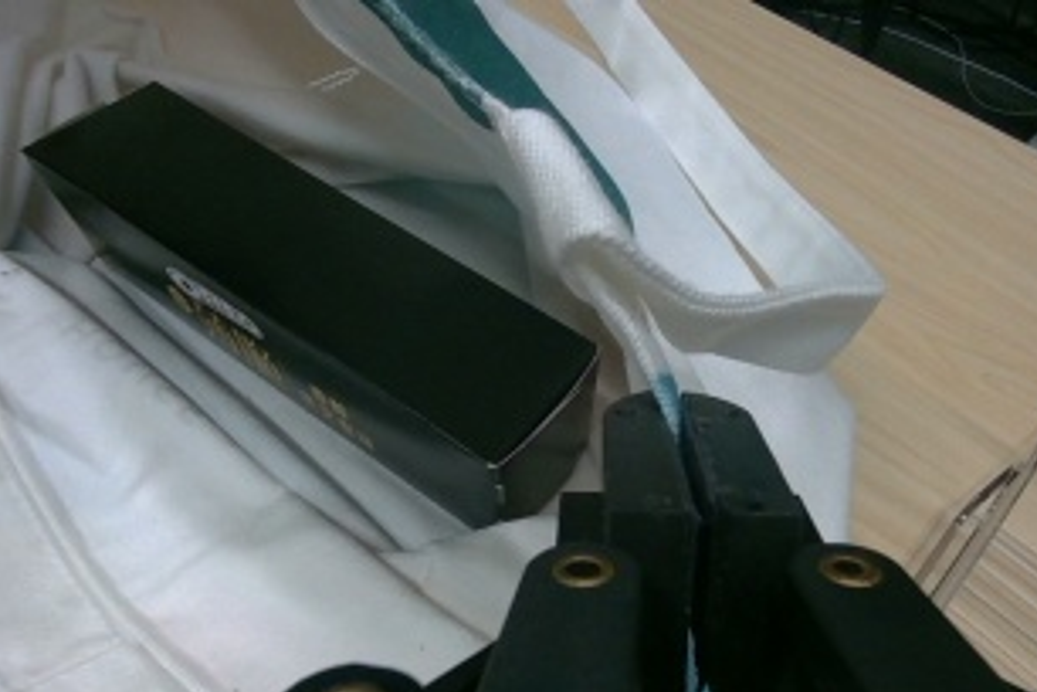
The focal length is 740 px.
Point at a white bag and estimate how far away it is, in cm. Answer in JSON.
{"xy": [171, 554], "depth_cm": 19.6}
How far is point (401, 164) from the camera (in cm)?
28.6
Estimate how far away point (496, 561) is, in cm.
20.0
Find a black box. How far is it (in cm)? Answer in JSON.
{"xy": [435, 368], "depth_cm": 19.3}
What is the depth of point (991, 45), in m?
1.734
